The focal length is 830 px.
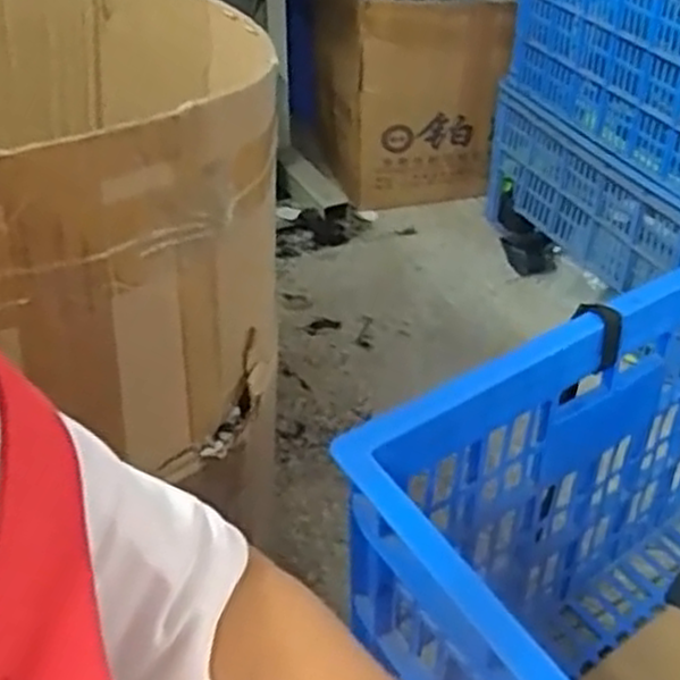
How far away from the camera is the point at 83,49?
93.4 cm

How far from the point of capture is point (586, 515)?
2.942 ft

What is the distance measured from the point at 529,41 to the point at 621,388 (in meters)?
0.794

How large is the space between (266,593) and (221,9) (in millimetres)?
611

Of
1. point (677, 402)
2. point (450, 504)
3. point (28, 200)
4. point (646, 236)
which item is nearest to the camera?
point (28, 200)

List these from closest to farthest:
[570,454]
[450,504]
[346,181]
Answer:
[450,504] → [570,454] → [346,181]

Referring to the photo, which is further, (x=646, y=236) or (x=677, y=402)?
(x=646, y=236)

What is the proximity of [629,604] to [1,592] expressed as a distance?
87.5 centimetres

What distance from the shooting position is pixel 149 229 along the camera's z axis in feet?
1.790

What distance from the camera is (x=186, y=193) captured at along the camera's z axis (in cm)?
55.9

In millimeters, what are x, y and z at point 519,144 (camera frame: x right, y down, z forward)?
(325, -354, 1455)

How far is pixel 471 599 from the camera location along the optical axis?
53.8 cm

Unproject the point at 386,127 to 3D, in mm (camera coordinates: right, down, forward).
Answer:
(89, -404, 1552)

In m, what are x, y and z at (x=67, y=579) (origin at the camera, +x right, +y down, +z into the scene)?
(-0.075, 0.066, 0.265)

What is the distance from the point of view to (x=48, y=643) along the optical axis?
248 millimetres

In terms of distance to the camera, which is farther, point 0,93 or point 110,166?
point 0,93

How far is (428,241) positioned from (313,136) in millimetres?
376

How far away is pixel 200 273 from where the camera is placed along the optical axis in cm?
60.7

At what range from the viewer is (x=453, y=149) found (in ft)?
5.222

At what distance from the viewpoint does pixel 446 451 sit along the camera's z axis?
0.675 m

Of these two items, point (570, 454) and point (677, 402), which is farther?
point (677, 402)

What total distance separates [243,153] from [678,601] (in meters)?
0.725

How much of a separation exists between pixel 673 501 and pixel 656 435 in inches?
6.62
